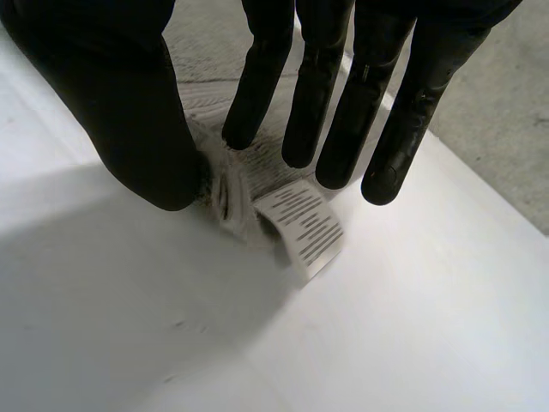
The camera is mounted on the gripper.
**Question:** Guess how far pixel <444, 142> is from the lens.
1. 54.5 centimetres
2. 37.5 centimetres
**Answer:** 1

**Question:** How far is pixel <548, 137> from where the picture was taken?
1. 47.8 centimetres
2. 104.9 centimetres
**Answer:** 1

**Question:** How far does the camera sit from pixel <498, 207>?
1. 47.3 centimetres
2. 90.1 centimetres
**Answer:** 1

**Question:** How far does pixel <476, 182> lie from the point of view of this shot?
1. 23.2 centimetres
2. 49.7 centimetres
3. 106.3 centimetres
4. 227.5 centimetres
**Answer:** 2

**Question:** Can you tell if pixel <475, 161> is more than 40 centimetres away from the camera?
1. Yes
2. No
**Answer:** 1

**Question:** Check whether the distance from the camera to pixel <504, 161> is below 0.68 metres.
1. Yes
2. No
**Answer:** 1

